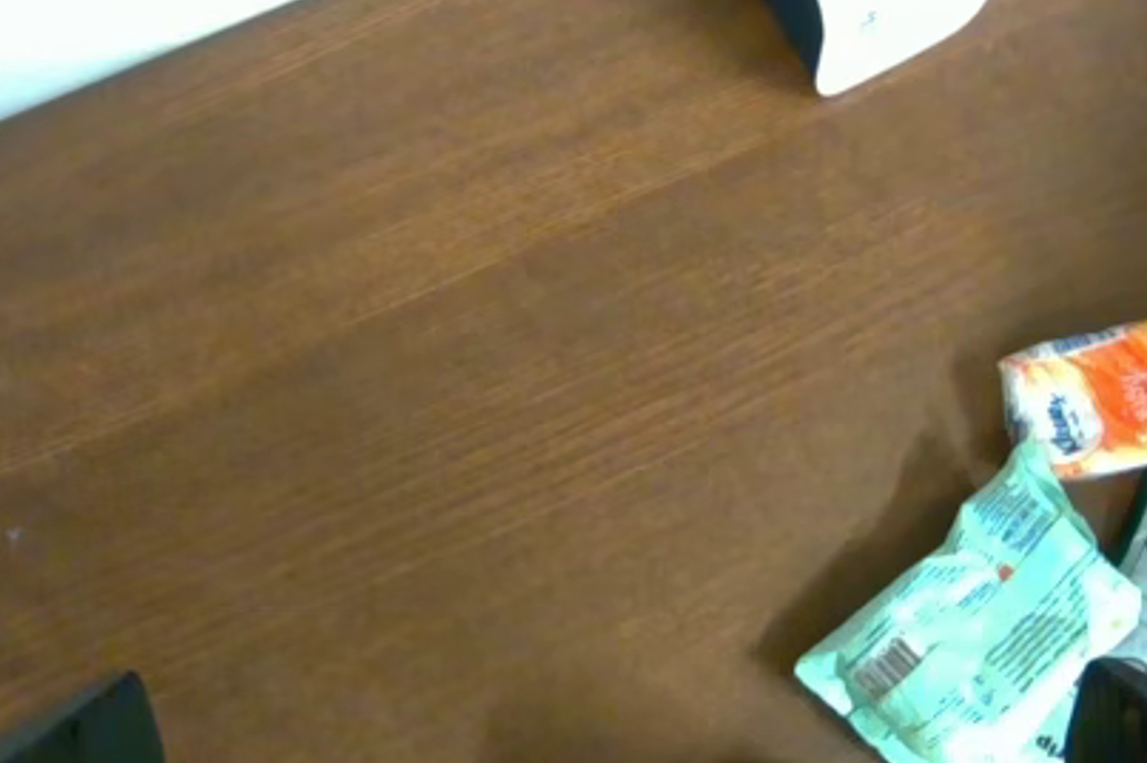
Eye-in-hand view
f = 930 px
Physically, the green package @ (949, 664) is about 11.2 centimeters in length.
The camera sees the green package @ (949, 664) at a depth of 34.0 centimeters.
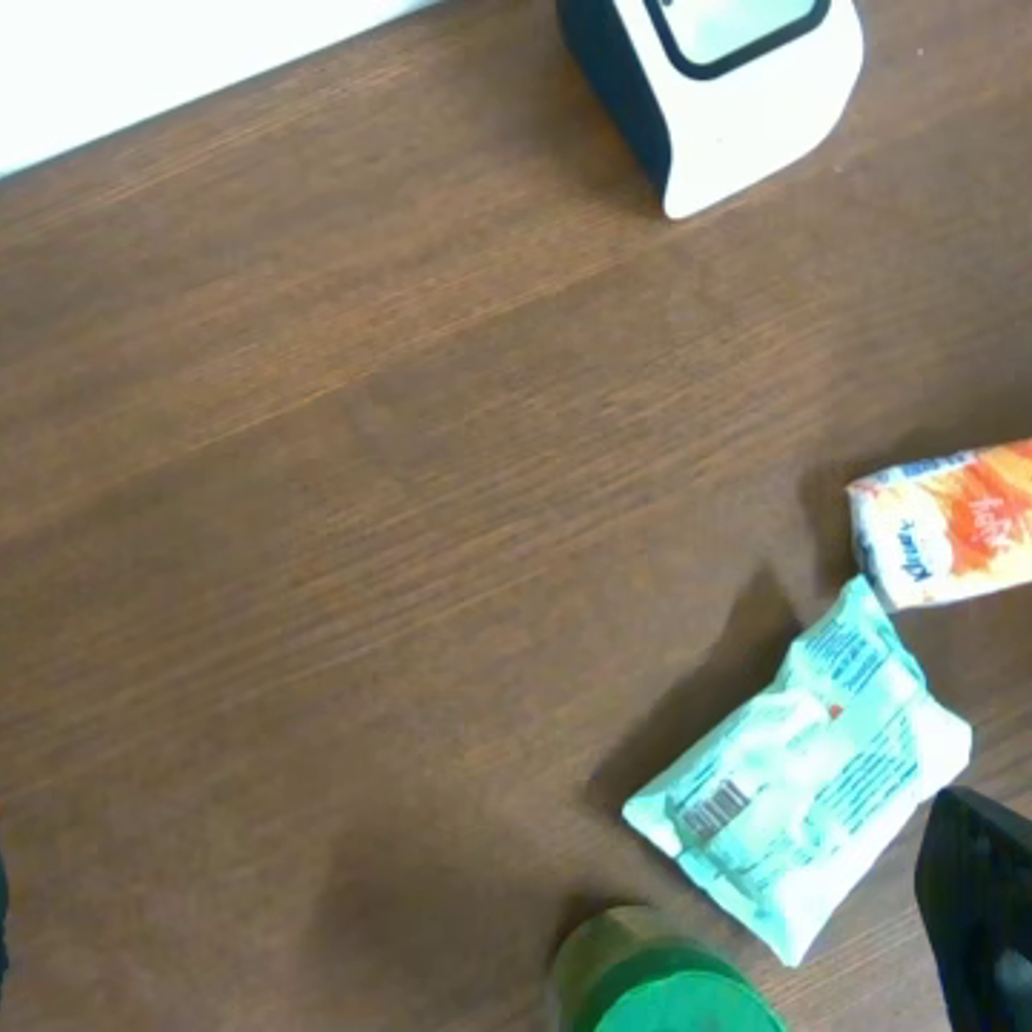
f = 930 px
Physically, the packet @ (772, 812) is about 11.2 centimeters in length.
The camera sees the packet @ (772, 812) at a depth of 34.1 centimeters.
